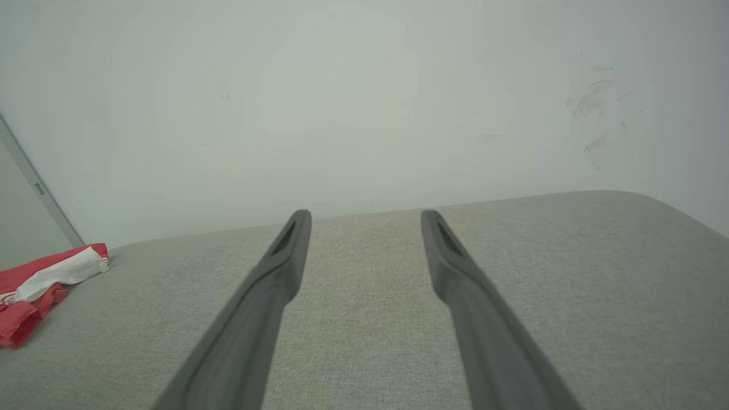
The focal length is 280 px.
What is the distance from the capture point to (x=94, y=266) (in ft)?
1.586

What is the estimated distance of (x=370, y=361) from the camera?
0.236 metres

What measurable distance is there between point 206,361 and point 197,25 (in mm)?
711

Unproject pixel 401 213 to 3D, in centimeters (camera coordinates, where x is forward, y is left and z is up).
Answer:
(48.7, -6.7, -1.9)

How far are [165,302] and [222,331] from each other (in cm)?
39.3

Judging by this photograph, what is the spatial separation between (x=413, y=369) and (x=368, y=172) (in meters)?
0.468

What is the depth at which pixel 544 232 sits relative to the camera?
35.3 centimetres

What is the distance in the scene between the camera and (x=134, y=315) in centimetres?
35.1

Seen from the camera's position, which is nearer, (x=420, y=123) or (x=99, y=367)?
(x=99, y=367)

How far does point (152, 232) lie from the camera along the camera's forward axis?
32.26 inches

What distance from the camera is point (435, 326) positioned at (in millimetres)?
254

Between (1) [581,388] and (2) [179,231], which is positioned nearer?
(1) [581,388]

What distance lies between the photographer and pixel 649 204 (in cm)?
37.4

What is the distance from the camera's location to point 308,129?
0.620 meters

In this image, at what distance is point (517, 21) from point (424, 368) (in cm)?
57.5

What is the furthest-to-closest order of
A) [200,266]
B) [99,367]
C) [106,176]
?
[106,176]
[200,266]
[99,367]

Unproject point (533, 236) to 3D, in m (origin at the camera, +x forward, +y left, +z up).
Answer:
(0.350, -0.218, -0.043)

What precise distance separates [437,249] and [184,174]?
80.0 cm

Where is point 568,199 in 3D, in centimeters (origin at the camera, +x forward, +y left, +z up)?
(43.0, -32.6, 0.6)

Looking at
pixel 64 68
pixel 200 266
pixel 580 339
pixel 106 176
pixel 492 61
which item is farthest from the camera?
pixel 106 176

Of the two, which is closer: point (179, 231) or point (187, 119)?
point (187, 119)

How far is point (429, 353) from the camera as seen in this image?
233mm

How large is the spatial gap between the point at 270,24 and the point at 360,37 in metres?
0.182
